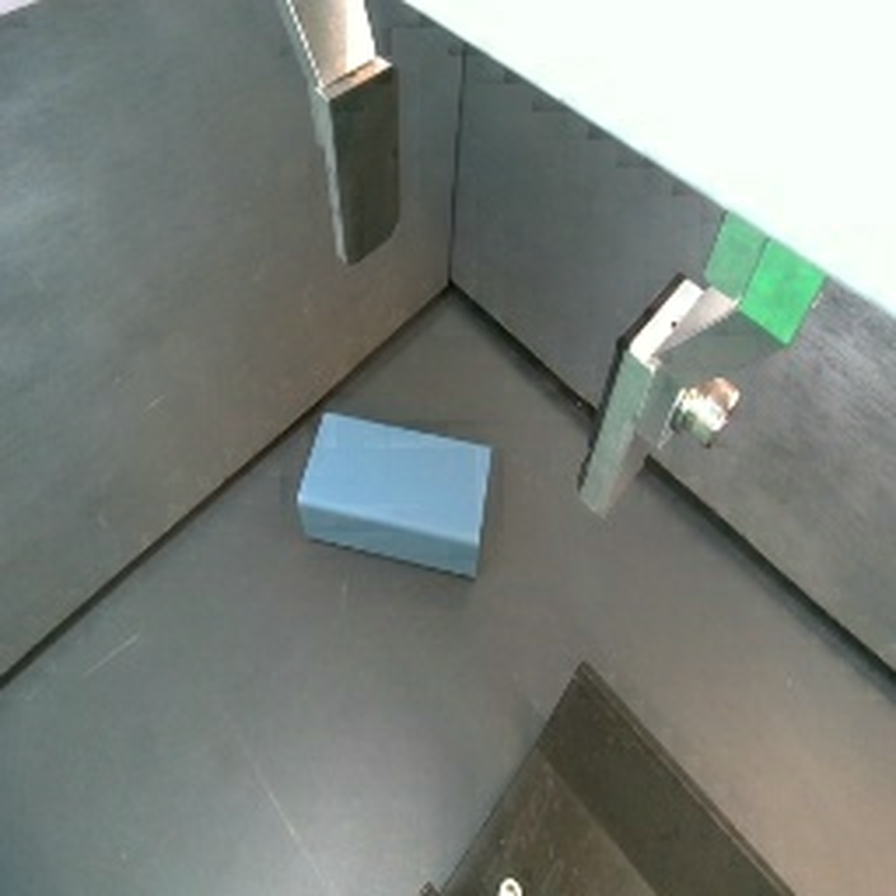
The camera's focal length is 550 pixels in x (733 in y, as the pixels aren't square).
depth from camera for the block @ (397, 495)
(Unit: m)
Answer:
It's 0.298 m away.
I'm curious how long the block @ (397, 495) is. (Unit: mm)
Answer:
99 mm.
